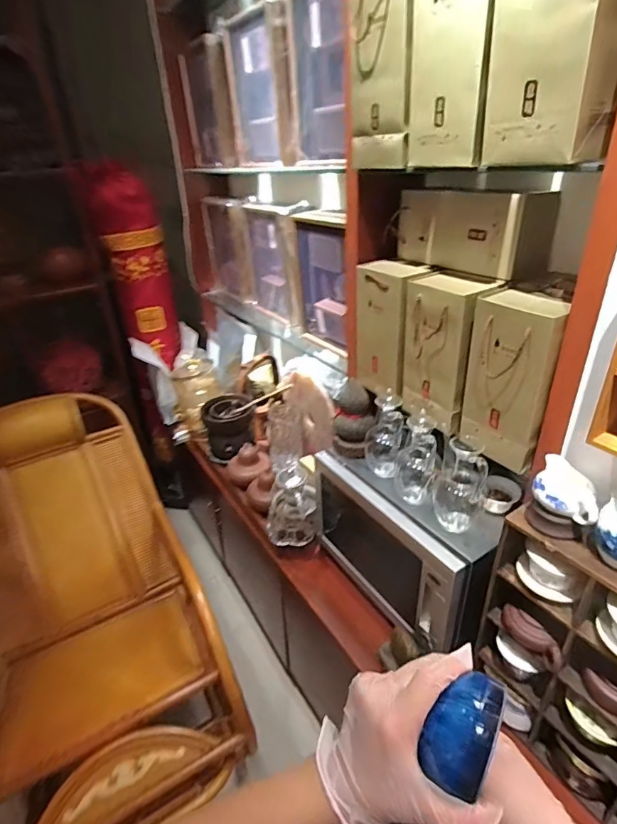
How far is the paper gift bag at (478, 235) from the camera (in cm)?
82.6
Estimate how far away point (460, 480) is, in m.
0.755
